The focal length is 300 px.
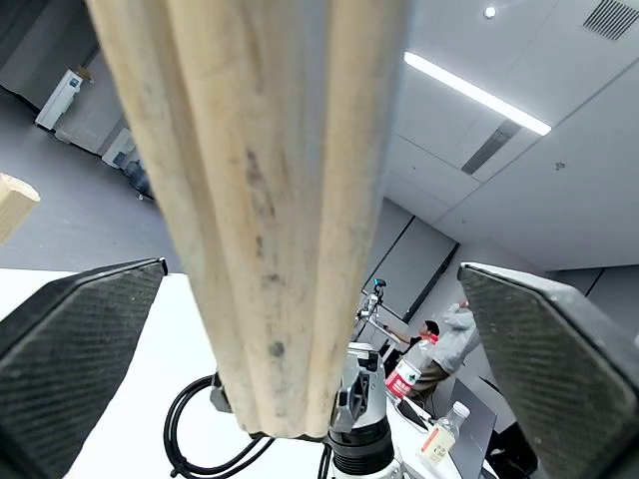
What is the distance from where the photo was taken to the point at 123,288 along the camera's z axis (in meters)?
0.079

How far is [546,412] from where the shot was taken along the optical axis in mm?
68

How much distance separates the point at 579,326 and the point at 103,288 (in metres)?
0.103

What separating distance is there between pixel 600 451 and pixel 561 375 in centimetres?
1.5

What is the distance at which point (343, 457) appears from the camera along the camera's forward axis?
0.937 feet

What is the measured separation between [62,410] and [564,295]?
0.345ft

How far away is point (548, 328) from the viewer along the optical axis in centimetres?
6.5

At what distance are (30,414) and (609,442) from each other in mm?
105

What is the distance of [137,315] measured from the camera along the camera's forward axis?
8.8 cm

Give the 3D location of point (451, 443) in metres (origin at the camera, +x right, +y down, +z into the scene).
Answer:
(0.352, 0.498, 0.802)

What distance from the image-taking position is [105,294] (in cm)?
7.1

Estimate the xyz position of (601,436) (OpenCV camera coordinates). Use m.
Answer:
(0.055, 0.035, 0.058)

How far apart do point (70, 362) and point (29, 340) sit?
12 mm

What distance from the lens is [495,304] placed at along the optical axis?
0.080 metres

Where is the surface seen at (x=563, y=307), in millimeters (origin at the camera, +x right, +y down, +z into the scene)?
(52, 11, 64)

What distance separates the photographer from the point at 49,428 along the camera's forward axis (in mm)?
54

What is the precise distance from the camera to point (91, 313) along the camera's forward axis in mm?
67
